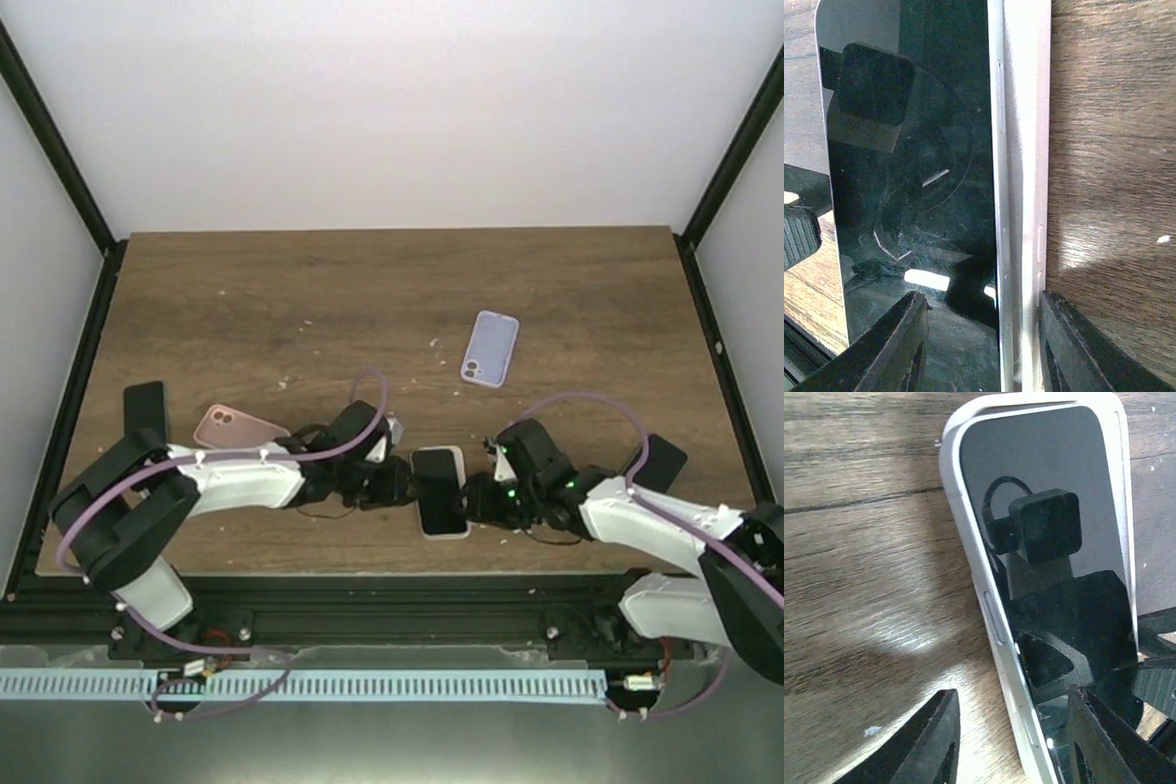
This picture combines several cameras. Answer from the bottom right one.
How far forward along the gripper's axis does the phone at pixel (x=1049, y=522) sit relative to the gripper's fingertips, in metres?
Around 0.031 metres
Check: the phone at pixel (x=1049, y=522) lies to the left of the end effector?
No
